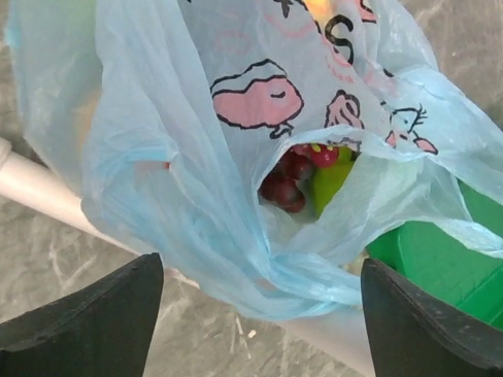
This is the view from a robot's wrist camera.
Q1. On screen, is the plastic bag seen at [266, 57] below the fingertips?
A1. No.

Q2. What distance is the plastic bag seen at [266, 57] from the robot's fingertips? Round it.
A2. Estimated at 0.11 m.

